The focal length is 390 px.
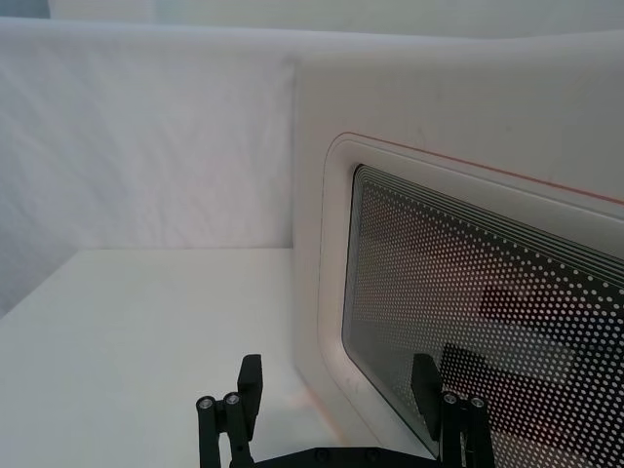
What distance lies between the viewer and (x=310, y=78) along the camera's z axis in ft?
0.749

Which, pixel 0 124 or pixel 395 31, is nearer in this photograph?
pixel 0 124

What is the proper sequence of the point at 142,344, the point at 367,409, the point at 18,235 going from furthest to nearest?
the point at 18,235
the point at 142,344
the point at 367,409

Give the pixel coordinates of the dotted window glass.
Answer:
(487, 332)

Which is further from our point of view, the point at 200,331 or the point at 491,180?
the point at 200,331

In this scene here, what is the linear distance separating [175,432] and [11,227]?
418 mm

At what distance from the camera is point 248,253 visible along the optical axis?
0.567 metres

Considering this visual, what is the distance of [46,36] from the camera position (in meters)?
0.443

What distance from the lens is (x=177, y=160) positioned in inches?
20.39

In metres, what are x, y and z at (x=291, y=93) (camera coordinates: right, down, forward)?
(-0.032, -0.183, 0.500)

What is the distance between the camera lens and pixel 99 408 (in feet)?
1.029

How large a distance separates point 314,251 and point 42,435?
24.9 cm

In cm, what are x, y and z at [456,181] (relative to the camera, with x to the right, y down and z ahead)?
(5.4, -2.0, 14.7)

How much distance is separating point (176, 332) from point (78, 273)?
0.187m

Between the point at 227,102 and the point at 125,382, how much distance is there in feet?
1.123

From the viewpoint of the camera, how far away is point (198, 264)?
53.0 cm

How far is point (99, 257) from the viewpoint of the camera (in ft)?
1.729

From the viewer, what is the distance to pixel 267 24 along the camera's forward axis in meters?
0.558
